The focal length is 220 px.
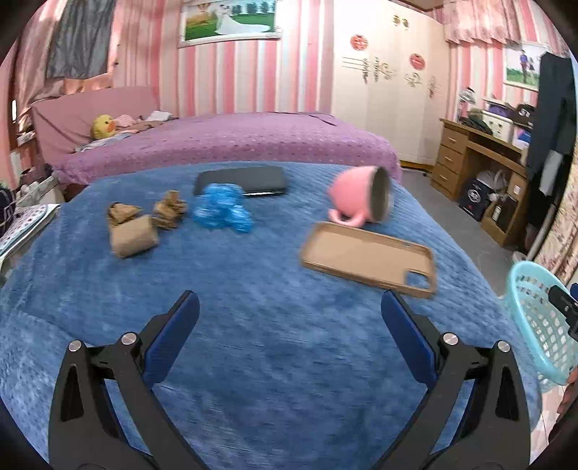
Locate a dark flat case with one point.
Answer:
(241, 179)

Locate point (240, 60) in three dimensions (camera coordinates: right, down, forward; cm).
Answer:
(-61.2, -212.3, 216.2)

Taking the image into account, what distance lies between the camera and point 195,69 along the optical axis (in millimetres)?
2143

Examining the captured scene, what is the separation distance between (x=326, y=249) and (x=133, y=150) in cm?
115.5

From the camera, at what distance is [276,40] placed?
2.041 m

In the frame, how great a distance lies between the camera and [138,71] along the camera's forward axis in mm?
1810

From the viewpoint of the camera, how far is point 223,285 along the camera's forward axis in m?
0.198

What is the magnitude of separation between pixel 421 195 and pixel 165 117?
2979mm

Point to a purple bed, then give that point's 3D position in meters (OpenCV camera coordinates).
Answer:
(231, 140), at (-0.262, -0.405, 0.932)

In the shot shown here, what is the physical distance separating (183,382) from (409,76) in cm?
292.3

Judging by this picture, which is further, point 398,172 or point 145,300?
point 398,172

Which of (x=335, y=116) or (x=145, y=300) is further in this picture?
(x=335, y=116)

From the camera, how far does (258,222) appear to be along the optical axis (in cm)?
29.0

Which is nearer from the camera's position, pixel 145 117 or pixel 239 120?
pixel 239 120

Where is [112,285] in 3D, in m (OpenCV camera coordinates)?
(-0.188, 0.059, 0.178)

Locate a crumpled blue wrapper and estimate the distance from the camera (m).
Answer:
[221, 212], 0.260 m

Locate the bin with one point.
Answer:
(541, 326)

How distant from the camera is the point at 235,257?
0.759 feet

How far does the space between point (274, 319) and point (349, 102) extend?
242.4cm

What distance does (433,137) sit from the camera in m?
2.225

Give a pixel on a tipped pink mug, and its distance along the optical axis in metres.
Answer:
(361, 197), 0.263 metres

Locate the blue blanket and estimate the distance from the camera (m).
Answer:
(275,344), 0.151 m

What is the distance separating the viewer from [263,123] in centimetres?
130.4
